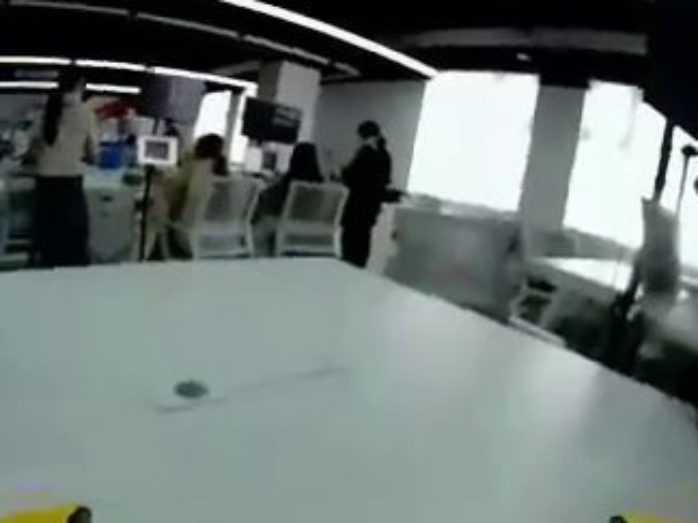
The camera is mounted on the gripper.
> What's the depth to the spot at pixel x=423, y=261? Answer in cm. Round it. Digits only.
162
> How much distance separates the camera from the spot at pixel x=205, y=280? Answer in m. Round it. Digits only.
0.91
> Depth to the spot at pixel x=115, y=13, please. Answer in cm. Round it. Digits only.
408
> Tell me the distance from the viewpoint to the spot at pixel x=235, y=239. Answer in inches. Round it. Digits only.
123
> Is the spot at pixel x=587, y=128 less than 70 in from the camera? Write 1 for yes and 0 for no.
0
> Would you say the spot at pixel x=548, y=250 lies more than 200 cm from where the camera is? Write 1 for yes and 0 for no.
1
